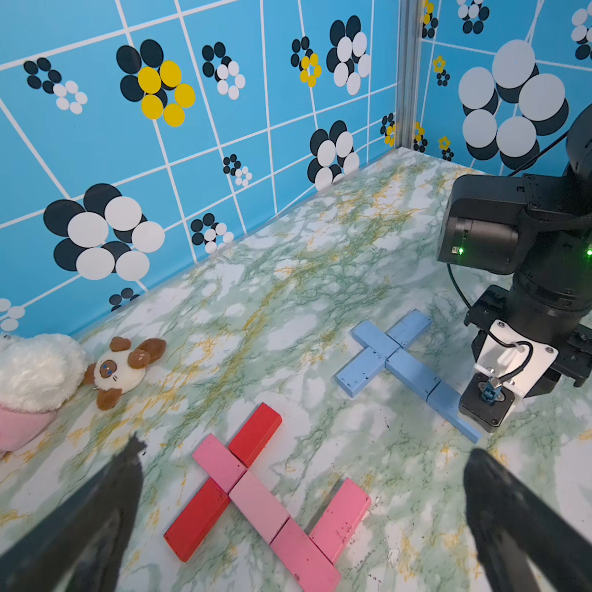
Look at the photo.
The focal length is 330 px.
Between the light blue block located at (367, 334) and the pink foot block located at (338, 523), my fingertips are closest to the pink foot block.
